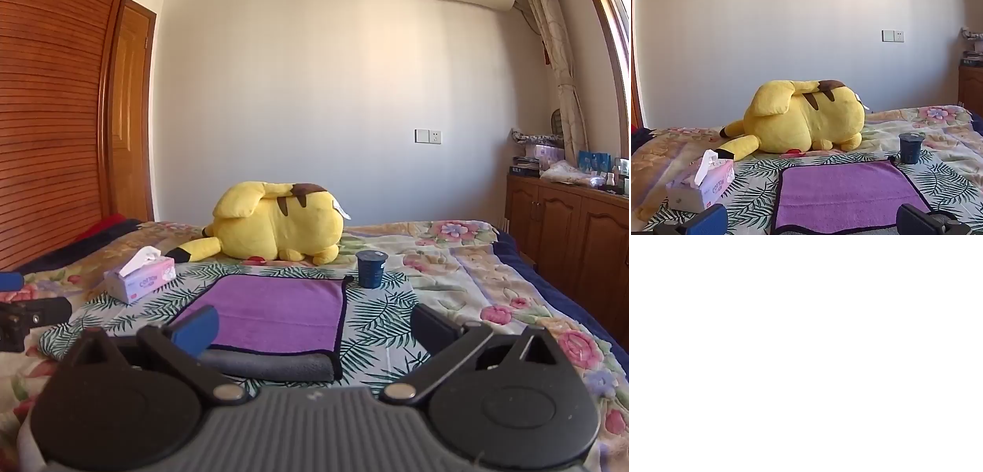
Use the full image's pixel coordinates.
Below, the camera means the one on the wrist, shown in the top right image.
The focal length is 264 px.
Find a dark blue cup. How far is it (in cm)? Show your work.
Position in the image: (909, 149)
Edges: (909, 164), (912, 133)
Span in pixels = √((912 - 909)² + (164 - 133)²) = 31 px
Physical span ≈ 7.8 cm
Depth = focal length · physical span / span in pixels = 264 · 7.8 / 31 = 66.4 cm
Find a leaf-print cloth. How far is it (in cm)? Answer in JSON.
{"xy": [749, 197], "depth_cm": 51.1}
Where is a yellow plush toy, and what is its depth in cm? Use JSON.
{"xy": [804, 121], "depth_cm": 78.5}
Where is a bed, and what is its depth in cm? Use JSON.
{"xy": [970, 144], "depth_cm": 78.9}
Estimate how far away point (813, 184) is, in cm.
55.2
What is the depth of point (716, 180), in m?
0.487
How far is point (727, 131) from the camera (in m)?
0.914
